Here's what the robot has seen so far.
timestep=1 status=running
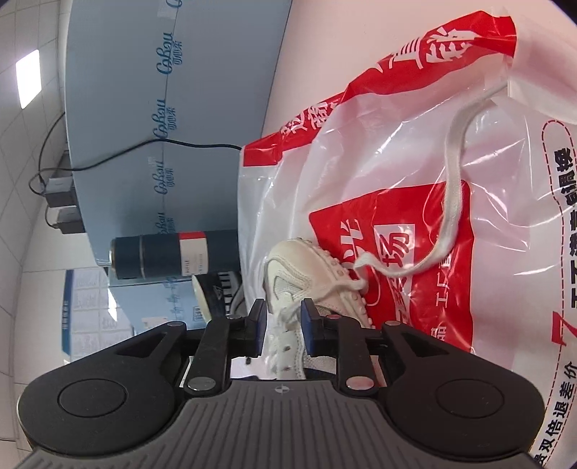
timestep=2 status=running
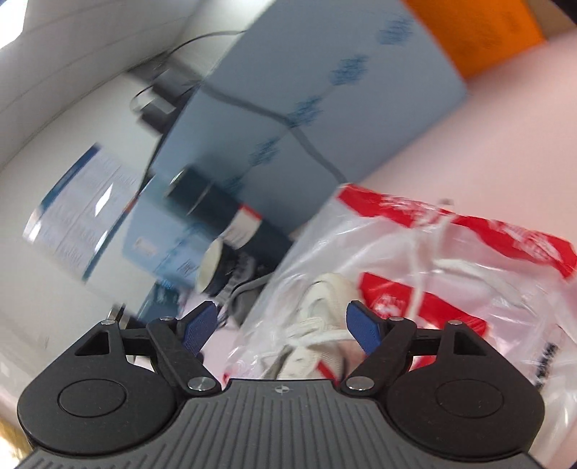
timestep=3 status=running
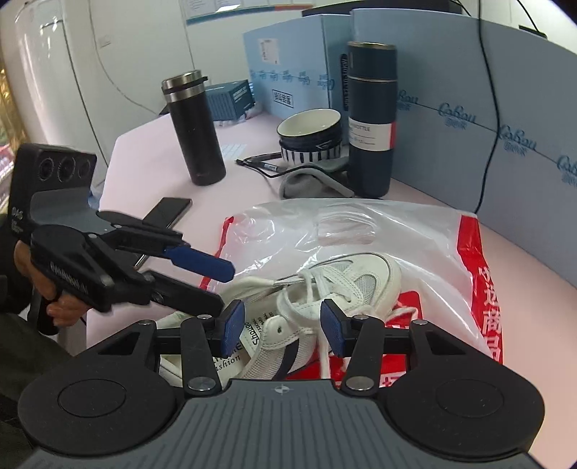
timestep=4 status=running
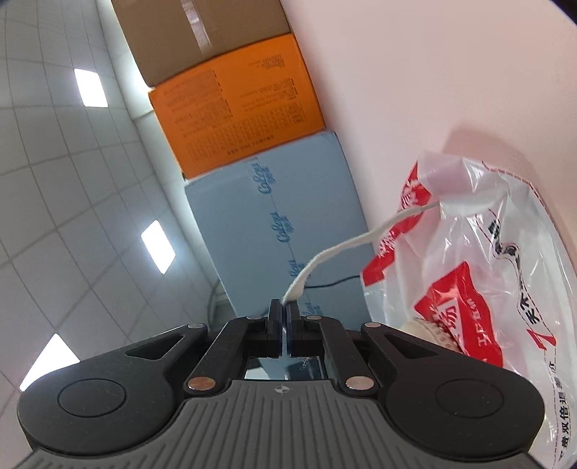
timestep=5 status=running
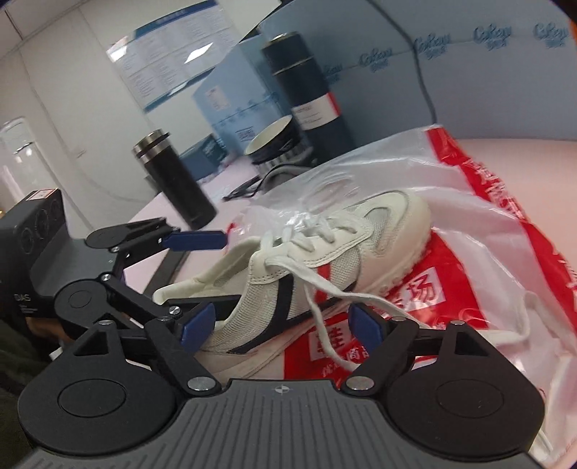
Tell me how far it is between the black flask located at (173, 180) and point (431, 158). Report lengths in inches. About 16.6 inches
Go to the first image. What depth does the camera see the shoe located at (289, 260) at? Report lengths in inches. About 7.2 inches
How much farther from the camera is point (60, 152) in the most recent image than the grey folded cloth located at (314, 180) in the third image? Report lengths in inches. 46.5 inches
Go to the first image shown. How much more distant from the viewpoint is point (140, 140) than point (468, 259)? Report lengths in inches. About 7.6 inches
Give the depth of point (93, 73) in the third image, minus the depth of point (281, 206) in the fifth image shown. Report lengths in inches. 39.4 inches
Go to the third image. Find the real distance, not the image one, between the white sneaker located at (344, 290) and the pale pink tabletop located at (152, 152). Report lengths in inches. About 27.8 inches
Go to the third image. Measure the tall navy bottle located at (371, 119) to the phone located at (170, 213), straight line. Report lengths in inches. About 13.2 inches
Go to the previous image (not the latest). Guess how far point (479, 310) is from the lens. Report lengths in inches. About 6.1 inches
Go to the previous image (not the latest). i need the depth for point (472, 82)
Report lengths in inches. About 3.7 inches
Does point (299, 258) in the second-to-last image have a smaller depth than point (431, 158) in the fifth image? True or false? False
